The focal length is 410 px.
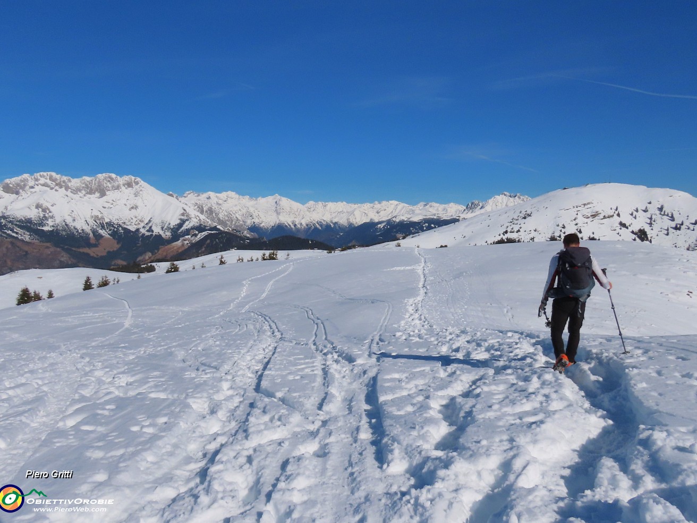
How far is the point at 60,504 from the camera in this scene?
4824 mm

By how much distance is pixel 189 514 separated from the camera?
4513 millimetres

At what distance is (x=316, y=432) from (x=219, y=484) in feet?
5.45

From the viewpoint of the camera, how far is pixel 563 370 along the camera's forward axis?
25.0 ft

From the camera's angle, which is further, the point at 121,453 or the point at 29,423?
the point at 29,423

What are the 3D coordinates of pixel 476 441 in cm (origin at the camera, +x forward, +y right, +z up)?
(536, 169, -237)

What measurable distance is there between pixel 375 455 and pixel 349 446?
452mm

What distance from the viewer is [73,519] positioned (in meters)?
4.56

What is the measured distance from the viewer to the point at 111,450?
6005 millimetres

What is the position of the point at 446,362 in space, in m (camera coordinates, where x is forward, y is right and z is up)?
(9.08, 2.18, -2.26)

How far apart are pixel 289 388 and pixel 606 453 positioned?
5.47 meters

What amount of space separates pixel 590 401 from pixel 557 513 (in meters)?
2.96

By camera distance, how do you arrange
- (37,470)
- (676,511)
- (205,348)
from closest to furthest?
1. (676,511)
2. (37,470)
3. (205,348)

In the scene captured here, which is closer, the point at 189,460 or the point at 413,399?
the point at 189,460

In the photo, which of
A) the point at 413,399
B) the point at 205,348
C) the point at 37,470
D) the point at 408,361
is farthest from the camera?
the point at 205,348

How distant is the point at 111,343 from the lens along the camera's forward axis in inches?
568

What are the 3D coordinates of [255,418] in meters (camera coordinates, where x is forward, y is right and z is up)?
(6.85, -1.54, -2.62)

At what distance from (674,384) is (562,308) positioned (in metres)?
2.13

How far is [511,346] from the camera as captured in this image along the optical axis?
9616 mm

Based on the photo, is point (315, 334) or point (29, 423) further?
point (315, 334)

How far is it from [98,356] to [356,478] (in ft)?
34.4

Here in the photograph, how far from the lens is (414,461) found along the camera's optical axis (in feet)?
17.0

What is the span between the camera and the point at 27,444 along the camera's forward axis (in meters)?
6.39
